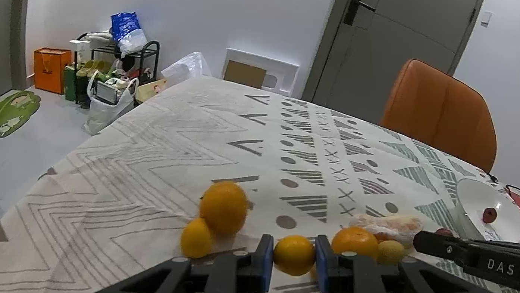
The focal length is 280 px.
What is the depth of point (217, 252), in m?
0.199
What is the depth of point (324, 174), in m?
0.320
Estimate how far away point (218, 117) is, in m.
0.369
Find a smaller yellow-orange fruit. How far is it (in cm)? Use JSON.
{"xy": [196, 238], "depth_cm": 17.9}
